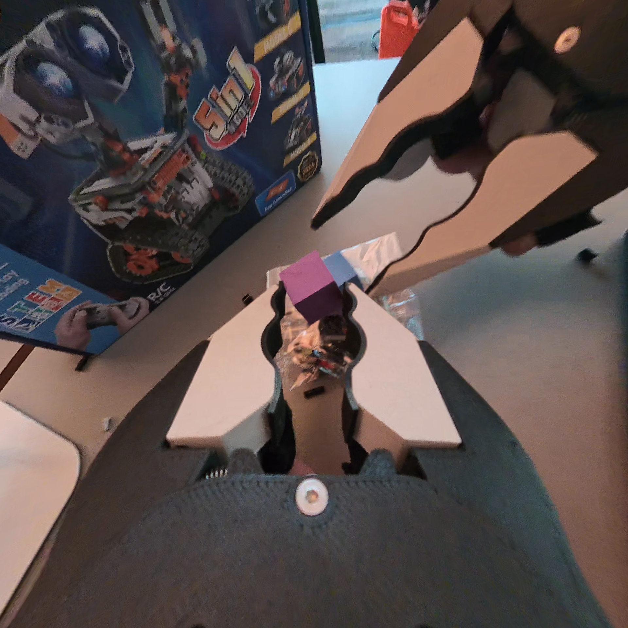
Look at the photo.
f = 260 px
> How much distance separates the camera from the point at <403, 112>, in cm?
about 11.9cm
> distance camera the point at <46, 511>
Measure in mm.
about 203mm
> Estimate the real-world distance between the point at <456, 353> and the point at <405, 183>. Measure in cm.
about 18.4cm
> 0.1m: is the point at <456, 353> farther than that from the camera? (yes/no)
yes
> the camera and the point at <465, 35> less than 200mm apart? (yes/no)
yes
